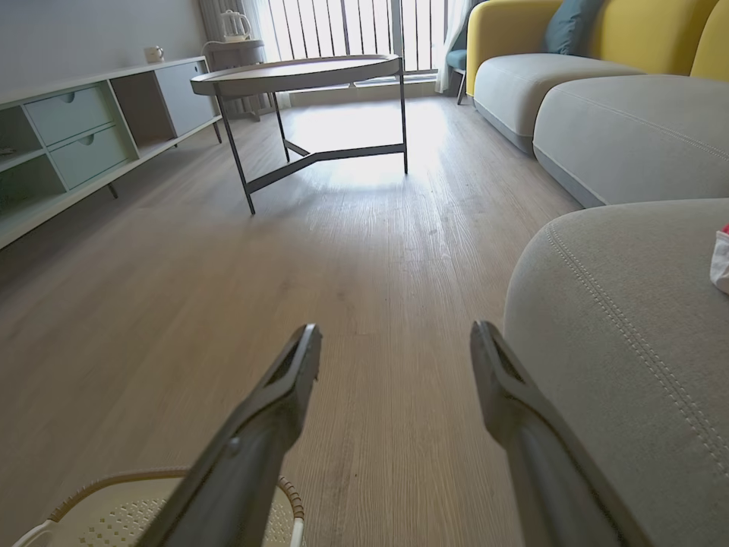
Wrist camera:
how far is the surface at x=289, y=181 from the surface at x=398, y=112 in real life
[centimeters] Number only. 136.4
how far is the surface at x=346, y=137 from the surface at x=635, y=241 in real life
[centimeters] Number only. 206.1
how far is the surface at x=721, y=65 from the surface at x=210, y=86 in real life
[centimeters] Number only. 170.2
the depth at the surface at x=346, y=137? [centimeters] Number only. 223.8
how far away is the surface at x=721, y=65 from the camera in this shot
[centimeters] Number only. 111.4
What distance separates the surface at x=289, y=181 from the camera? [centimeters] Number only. 172.2
